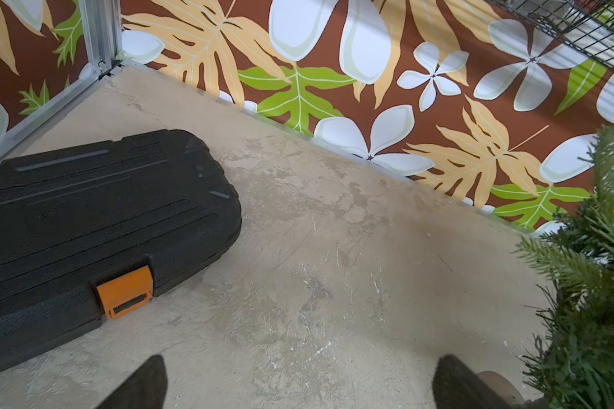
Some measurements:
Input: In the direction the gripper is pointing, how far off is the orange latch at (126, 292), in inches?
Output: Around 4.7 inches forward.
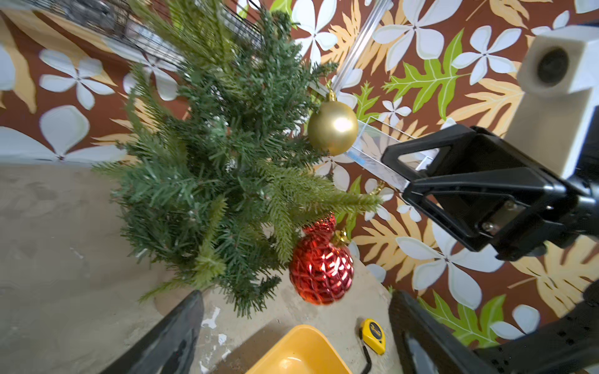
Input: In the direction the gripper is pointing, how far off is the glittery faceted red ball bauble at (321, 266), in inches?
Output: Around 2.6 inches forward.
